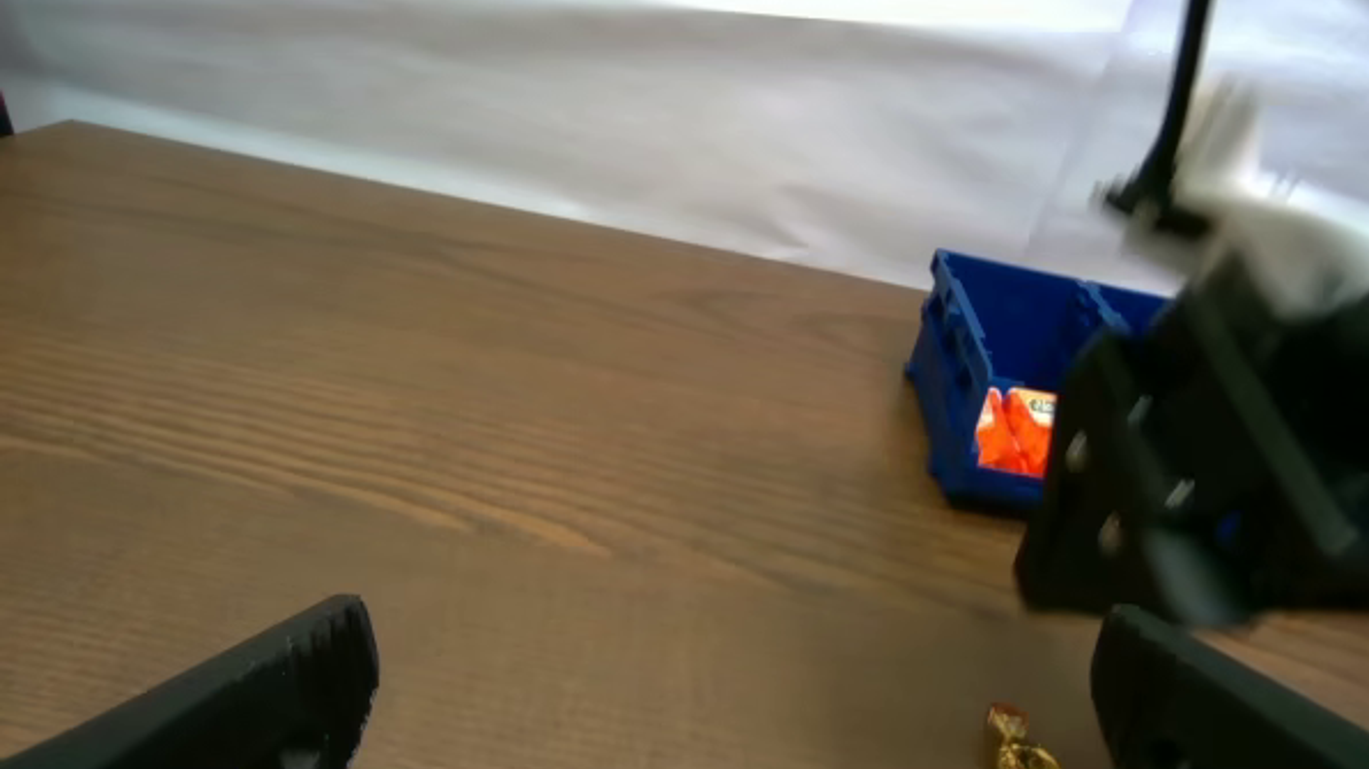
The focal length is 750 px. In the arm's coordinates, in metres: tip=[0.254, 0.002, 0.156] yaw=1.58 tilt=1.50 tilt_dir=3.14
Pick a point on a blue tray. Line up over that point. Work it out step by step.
Blue tray: pixel (1014, 317)
Going straight down, the gripper lands: below the picture
Error right in the picture ≈ 0.188 m
Error up in the picture ≈ 0.378 m
Picture right, in the arm's axes = (cos(yaw), sin(yaw)) = (cos(1.58), sin(1.58)) = (-0.009, 1.000)
Picture up, in the arm's axes = (-sin(yaw), cos(yaw)) = (-1.000, -0.009)
Move = error right × picture right + error up × picture up = 0.188 × (-0.009, 1.000) + 0.378 × (-1.000, -0.009) = (-0.380, 0.185) m
Goal = tip + move = (0.254, 0.002) + (-0.380, 0.185) = (-0.126, 0.187) m
Length of the move = √((-0.380)² + 0.185²) = 0.423 m
Lined up before the move (within 0.02 m)? 0.423 ≥ 0.02, so no
